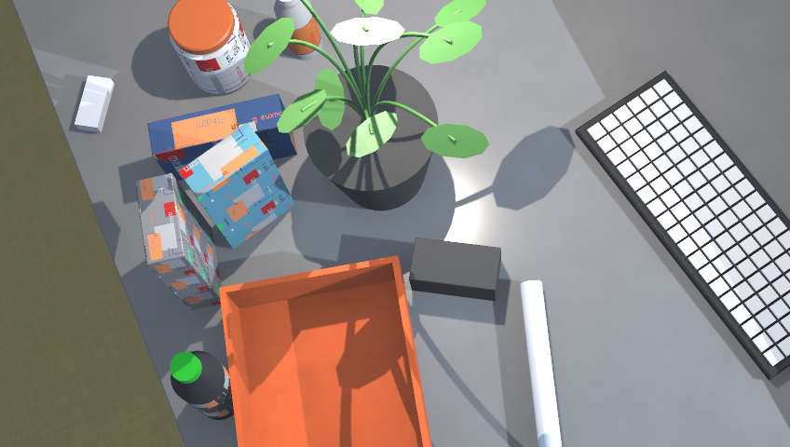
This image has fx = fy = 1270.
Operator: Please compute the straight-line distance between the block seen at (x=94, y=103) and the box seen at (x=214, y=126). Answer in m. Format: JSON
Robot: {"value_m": 0.20}
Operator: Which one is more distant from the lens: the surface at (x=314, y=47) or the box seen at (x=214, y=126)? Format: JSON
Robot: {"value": "box seen at (x=214, y=126)"}
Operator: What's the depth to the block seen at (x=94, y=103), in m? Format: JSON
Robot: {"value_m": 1.55}
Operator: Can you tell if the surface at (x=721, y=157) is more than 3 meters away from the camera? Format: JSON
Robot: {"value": false}
